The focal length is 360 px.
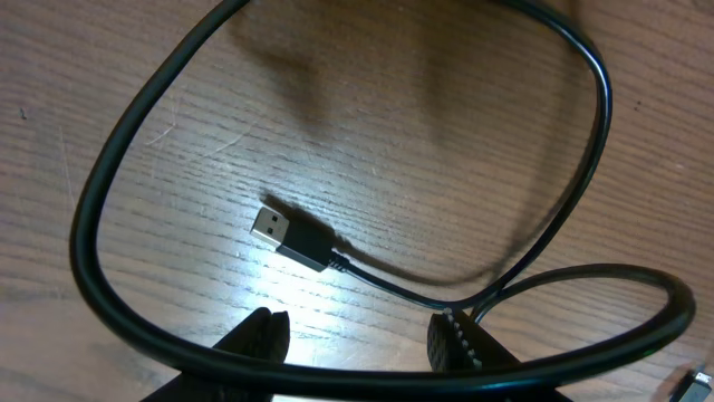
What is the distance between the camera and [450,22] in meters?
0.126

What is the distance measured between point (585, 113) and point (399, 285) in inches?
4.17

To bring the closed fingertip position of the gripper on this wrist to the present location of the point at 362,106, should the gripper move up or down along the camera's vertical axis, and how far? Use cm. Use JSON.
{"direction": "up", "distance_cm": 6.9}

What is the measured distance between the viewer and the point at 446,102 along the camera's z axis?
0.137m

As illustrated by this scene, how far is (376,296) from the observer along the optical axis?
17.1cm

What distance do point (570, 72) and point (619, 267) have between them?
4.03 inches

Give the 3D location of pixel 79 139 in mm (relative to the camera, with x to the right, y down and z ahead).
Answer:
(-103, -23, 131)

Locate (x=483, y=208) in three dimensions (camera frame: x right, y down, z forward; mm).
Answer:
(53, 3, 157)

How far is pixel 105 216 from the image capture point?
144 mm

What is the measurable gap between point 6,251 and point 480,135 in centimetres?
19.8

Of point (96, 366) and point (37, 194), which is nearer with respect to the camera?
point (37, 194)

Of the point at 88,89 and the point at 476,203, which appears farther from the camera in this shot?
the point at 476,203

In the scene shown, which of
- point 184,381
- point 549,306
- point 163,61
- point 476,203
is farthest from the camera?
point 549,306

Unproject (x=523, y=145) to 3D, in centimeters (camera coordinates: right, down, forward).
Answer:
(6.6, -2.3, 14.7)

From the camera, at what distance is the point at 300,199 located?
0.148 m

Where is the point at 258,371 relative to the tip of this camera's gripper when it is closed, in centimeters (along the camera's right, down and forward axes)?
(-1.7, -0.5, -3.3)

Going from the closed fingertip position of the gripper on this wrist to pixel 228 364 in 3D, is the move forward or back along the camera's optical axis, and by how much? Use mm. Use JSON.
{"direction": "back", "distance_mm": 32}

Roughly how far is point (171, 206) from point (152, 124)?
0.033 metres

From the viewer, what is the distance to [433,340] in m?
0.096

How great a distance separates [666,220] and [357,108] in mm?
154

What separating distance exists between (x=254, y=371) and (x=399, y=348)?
137 millimetres

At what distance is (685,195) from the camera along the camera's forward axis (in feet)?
0.533

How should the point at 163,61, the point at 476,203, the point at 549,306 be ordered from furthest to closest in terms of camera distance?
1. the point at 549,306
2. the point at 476,203
3. the point at 163,61

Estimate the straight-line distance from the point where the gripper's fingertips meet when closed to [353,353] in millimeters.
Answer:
99

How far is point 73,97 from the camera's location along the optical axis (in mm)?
126

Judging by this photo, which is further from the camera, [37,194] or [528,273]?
[528,273]

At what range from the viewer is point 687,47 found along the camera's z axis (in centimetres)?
13.6
